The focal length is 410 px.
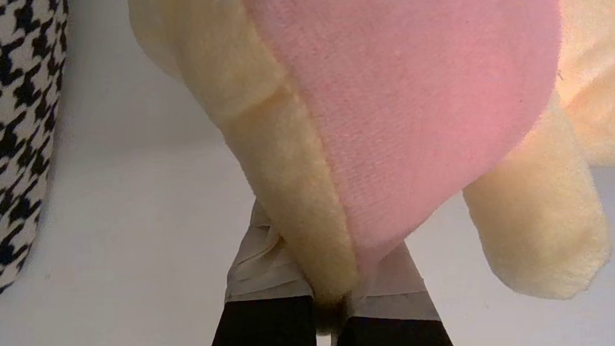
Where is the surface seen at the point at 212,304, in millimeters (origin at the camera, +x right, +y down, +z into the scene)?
(-46, 64, 194)

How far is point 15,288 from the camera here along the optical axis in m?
0.17

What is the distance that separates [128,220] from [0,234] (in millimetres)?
53

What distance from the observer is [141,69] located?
21.0 centimetres

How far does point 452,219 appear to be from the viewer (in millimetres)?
238

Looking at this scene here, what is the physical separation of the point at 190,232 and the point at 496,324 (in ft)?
0.57

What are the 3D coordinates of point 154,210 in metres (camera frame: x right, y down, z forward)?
(-0.076, 0.019, 0.196)

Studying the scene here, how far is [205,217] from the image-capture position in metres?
0.20

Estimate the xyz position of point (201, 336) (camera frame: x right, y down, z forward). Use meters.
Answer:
(-0.051, 0.078, 0.189)

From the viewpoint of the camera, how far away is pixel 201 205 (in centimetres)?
20.2

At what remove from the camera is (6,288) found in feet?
0.56

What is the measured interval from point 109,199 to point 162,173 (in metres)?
0.03

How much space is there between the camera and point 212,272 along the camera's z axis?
0.647ft

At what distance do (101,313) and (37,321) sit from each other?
2.7cm

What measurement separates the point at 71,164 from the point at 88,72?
50mm

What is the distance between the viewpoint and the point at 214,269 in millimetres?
198

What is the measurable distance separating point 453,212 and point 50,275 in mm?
212

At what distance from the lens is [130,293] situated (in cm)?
18.5
